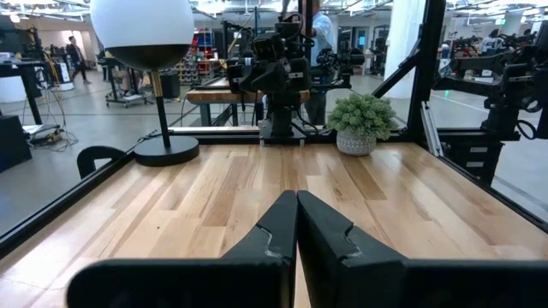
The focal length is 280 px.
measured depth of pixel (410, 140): 30.0 in
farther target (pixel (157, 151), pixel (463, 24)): Pixel (463, 24)
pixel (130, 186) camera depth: 21.6 in
